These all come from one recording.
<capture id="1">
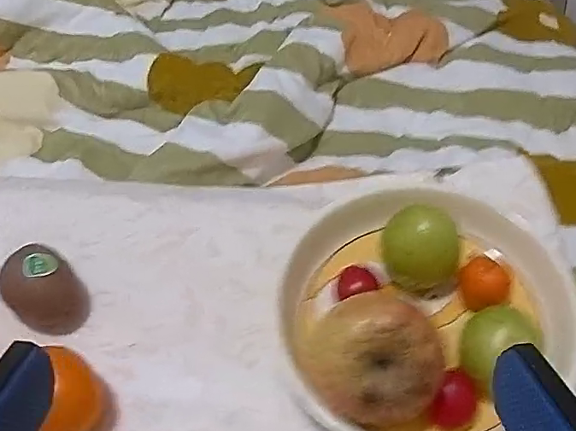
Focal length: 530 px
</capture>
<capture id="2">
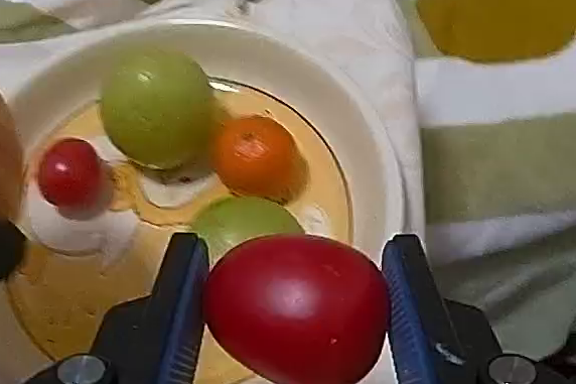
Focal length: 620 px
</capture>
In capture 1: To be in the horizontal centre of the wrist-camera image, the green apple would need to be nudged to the left.
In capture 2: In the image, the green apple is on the left.
